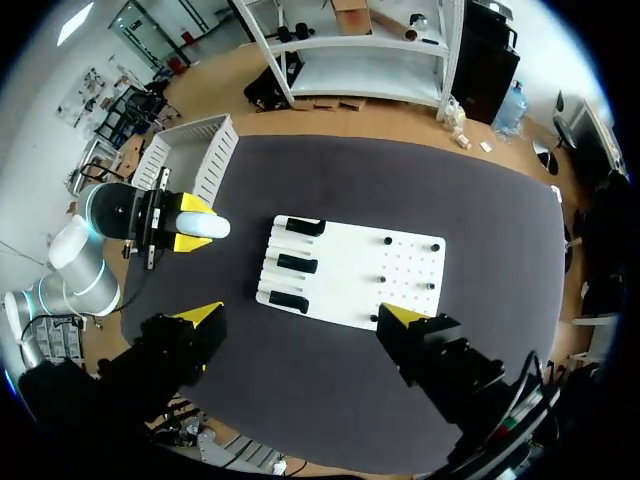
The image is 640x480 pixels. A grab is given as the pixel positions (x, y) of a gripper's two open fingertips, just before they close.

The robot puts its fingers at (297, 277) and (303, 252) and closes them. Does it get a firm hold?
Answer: Yes

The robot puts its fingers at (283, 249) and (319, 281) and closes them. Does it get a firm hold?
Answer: Yes

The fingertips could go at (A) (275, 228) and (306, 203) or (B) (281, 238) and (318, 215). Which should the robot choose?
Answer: B

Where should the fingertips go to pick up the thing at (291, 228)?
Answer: [[306, 241], [310, 217]]

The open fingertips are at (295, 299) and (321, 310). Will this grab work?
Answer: No

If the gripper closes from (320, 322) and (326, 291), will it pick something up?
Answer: No

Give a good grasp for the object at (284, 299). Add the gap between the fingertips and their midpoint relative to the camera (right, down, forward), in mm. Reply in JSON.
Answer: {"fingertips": [[290, 313], [295, 288]], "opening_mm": 42, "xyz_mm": [-24, 107, 323]}

